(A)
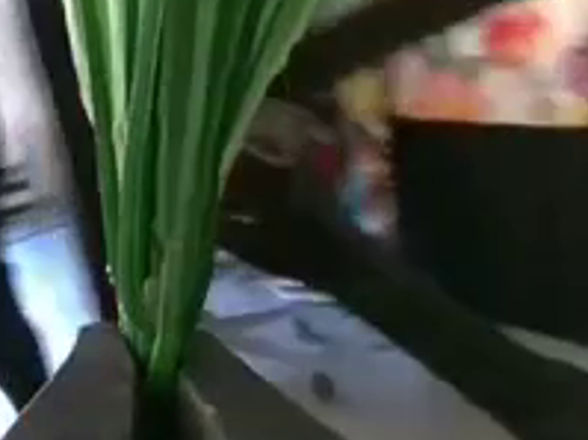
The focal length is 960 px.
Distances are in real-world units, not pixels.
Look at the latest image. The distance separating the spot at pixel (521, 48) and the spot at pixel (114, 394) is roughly 2.31 meters.
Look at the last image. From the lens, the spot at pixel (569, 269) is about 2.52 meters away.
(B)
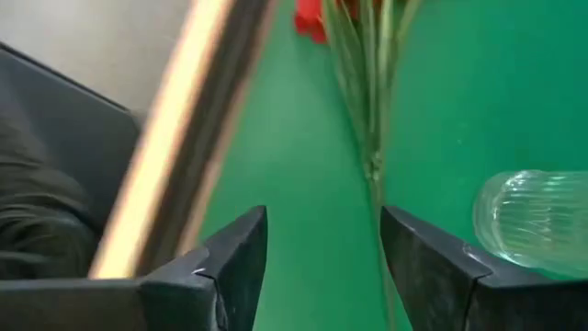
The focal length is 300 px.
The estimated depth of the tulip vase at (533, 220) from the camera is 0.20 meters.
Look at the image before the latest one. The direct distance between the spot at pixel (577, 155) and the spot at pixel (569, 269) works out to 0.31 meters.
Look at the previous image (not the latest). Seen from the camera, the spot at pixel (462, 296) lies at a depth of 2.81 meters.
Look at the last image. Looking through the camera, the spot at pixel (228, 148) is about 0.21 meters away.
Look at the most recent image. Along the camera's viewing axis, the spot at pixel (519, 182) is 0.21 meters out.
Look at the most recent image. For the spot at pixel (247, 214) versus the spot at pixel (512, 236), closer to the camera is the spot at pixel (247, 214).
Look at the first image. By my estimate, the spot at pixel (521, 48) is 2.30 meters from the camera.
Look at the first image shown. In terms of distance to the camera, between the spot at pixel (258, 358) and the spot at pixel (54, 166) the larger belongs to the spot at pixel (258, 358).
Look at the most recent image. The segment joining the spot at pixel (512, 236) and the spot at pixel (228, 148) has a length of 0.21 meters.
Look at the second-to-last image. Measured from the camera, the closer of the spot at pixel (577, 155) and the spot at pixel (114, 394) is the spot at pixel (114, 394).
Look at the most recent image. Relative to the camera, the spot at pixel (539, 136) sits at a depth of 0.23 meters.
